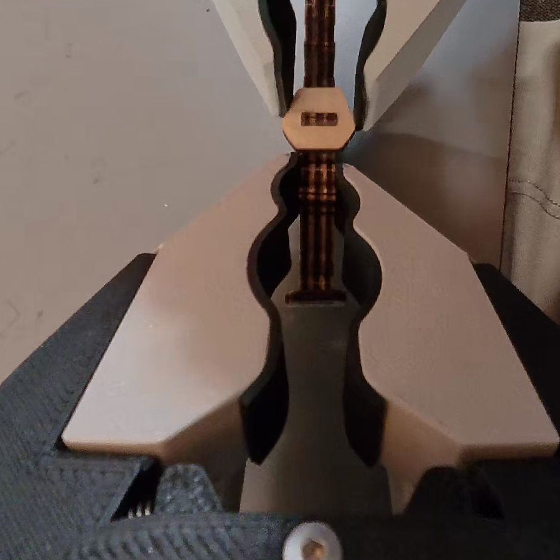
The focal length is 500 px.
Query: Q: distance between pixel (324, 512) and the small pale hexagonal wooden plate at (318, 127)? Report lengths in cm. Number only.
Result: 10.5
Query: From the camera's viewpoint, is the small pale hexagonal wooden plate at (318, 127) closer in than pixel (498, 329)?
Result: No.
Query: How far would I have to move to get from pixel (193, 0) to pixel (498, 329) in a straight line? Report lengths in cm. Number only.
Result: 16.7
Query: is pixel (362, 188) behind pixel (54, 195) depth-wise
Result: No.
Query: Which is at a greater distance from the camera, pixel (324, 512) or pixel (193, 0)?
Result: pixel (193, 0)
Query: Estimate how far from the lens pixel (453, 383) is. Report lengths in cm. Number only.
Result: 7.3
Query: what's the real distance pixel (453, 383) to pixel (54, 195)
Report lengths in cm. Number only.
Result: 15.0
